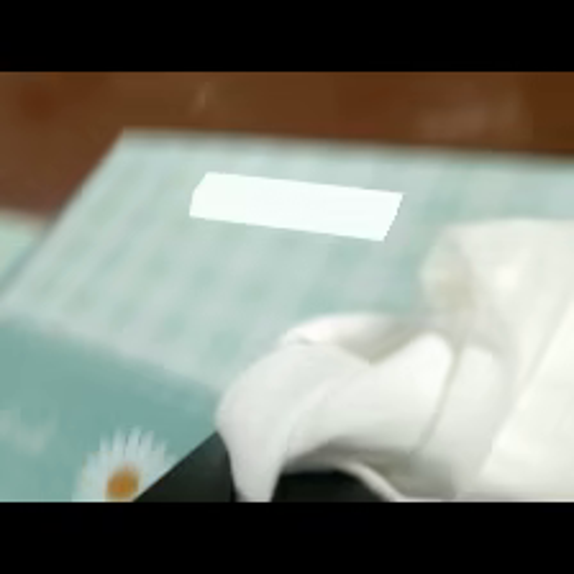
> For this image, determine the depth of the point at <321, 472>.
143 millimeters from the camera.
> Tell me the distance between the camera and the point at <331, 462>.
It's roughly 138 millimeters from the lens.
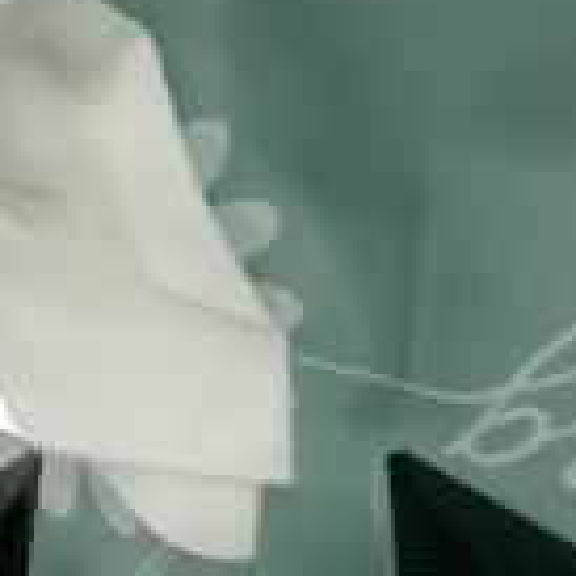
> For this image, determine the depth of the point at <393, 439>.
221 millimeters from the camera.
> Tell me the distance between the camera and the point at <414, 430>.
It's roughly 218 millimeters from the lens.
